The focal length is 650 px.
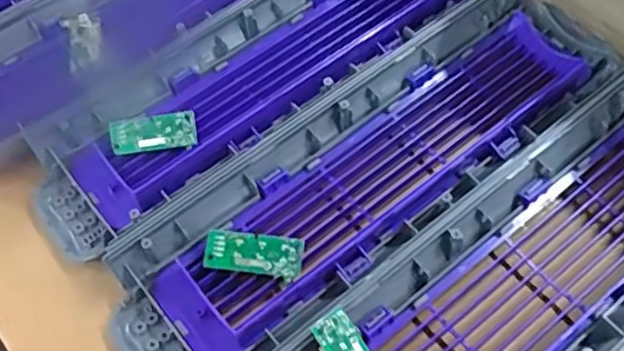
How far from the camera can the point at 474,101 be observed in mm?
346

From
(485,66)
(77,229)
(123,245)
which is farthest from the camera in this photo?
(485,66)

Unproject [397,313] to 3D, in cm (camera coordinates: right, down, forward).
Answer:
(3.7, 5.9, 28.2)

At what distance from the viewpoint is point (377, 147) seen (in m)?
0.334

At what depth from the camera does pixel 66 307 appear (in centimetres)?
30.1

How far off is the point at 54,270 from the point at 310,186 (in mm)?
130

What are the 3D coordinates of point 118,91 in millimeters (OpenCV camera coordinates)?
(-102, -44, 342)

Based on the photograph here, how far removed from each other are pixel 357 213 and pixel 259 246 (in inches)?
2.07

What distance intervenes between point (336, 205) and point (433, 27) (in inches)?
4.52

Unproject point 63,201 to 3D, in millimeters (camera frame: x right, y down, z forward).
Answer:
(-126, 13, 326)

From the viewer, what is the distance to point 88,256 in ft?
1.006

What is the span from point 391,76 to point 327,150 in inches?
2.16

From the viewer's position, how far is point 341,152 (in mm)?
330

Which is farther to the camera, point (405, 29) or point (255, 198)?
point (405, 29)

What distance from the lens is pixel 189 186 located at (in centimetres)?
30.9

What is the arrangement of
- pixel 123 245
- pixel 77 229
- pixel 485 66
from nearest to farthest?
pixel 123 245 < pixel 77 229 < pixel 485 66

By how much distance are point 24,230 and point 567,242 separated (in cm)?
25.9

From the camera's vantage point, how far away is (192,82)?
356 mm

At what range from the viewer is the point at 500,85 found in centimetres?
35.1

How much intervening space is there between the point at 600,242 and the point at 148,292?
20.7 centimetres

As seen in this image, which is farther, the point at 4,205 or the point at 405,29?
the point at 405,29

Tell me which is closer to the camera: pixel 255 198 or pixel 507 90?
pixel 255 198

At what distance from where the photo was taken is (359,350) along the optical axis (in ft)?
0.859
